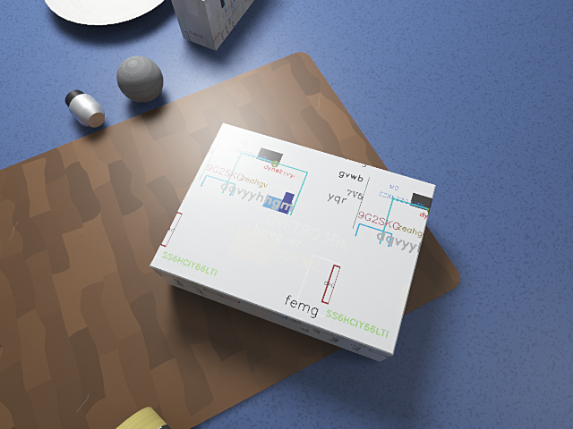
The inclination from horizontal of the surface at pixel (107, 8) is 0 deg.
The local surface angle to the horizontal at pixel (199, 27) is 90 deg.
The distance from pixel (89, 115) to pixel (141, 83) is 5.2 cm.
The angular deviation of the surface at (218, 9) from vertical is 0 deg.
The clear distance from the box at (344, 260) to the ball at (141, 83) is 8.8 cm.
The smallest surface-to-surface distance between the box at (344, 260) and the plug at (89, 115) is 11.8 cm.
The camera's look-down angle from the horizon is 66 deg.
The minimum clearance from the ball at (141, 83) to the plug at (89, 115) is 2.1 cm.
